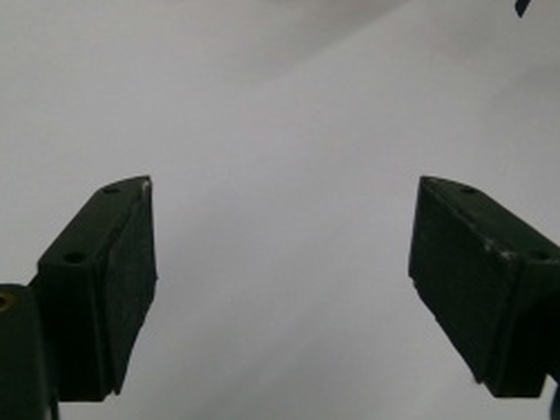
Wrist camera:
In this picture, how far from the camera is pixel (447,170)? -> 214 mm
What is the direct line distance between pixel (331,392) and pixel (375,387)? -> 15 mm
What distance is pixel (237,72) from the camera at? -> 233 mm
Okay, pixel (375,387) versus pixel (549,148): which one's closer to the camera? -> pixel (375,387)
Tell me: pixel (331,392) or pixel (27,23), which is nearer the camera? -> pixel (331,392)
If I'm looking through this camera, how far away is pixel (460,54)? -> 259 mm
